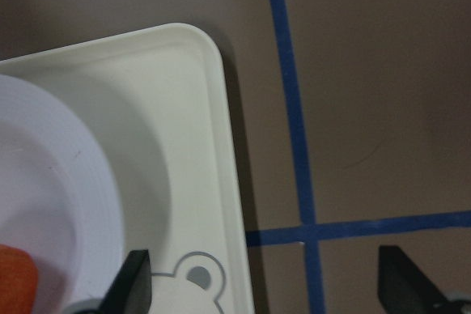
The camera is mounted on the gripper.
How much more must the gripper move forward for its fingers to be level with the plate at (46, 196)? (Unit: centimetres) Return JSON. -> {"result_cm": 11}
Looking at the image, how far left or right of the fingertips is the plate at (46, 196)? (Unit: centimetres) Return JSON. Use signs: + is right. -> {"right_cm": -15}
